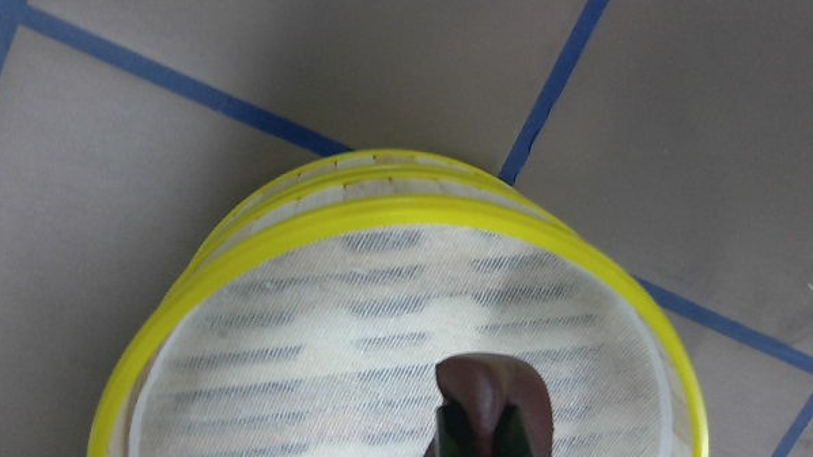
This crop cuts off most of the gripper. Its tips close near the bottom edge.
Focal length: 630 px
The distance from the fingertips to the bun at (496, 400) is 0.018 m.
